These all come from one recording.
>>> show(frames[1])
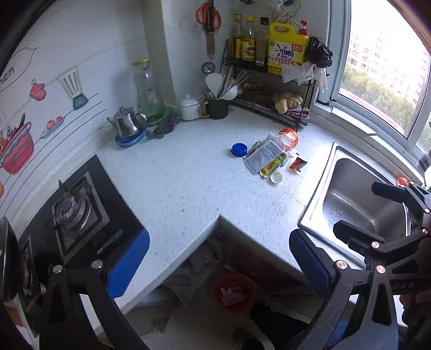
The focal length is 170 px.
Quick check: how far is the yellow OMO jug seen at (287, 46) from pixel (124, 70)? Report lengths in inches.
24.0
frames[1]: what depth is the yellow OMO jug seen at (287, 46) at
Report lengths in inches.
15.0
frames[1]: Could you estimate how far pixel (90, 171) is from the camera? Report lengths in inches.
17.6
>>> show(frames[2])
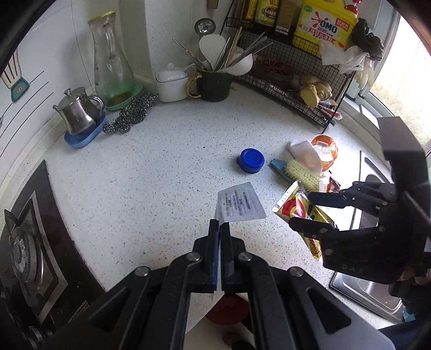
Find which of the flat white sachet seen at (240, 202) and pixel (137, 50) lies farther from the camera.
pixel (137, 50)
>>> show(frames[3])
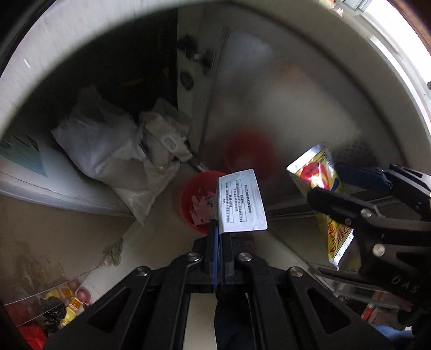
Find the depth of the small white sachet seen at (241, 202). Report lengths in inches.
4.7
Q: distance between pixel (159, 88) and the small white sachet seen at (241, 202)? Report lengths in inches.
18.4
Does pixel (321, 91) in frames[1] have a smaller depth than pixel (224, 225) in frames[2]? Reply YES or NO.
NO
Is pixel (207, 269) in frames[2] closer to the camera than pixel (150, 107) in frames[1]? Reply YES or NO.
YES
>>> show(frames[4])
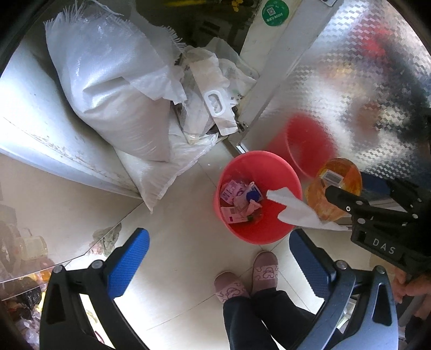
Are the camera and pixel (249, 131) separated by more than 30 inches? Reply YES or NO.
NO
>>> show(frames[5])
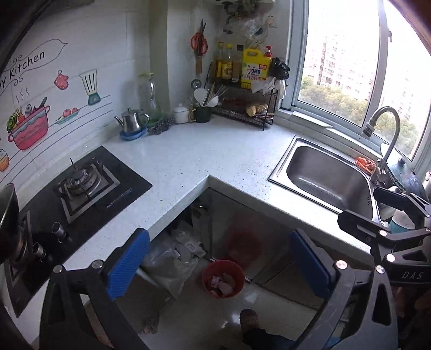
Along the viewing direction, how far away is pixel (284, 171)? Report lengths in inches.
20.4
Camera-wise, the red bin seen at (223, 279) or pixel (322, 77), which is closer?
pixel (322, 77)
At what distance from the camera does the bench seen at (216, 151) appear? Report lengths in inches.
23.0
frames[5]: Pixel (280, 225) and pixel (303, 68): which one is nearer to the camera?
pixel (280, 225)
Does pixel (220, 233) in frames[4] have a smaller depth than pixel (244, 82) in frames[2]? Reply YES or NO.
NO
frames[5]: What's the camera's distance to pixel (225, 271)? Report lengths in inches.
34.4
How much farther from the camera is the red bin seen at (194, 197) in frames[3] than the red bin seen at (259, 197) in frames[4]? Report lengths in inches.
6.6
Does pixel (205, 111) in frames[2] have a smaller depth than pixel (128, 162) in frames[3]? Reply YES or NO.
YES
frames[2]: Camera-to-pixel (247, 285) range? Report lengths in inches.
2.5
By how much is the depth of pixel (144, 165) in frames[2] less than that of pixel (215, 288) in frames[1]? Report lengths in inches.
18.0
